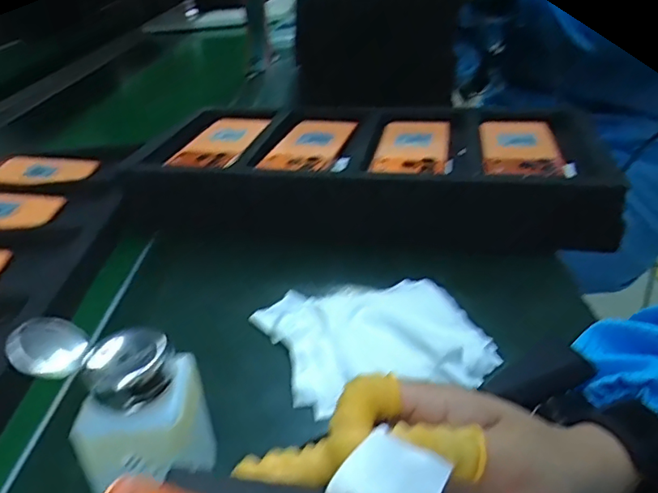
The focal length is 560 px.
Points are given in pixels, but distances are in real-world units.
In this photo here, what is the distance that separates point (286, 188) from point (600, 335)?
337 millimetres

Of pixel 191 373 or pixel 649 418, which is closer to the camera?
pixel 649 418

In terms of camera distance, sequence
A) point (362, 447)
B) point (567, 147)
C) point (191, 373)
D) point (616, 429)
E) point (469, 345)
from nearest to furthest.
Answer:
point (362, 447) → point (616, 429) → point (191, 373) → point (469, 345) → point (567, 147)

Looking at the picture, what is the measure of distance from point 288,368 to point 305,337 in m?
0.026

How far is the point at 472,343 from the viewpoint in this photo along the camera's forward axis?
38.5cm

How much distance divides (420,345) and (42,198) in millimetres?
488

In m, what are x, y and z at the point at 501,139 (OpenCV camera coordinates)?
(0.204, -0.126, 0.659)

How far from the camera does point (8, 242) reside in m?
0.585

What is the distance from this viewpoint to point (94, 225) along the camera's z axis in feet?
1.827

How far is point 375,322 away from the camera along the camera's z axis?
412mm

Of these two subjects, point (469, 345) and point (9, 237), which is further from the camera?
point (9, 237)

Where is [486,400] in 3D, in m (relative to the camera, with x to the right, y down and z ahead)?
(0.063, 0.061, 0.221)

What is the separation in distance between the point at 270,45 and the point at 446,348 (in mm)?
1162

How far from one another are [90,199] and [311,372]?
37.8cm

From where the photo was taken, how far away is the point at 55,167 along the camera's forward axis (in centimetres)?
71.1

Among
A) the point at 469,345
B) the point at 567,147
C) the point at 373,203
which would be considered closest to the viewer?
the point at 469,345

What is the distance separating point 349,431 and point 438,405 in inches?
1.50

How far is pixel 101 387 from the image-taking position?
25.5 centimetres

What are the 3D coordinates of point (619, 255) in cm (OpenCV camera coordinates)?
(47.4, 1.4, 90.7)

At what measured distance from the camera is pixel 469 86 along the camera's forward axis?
79.32 inches

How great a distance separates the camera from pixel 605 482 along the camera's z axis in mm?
220

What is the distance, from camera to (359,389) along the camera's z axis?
0.705ft

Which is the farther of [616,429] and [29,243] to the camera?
[29,243]
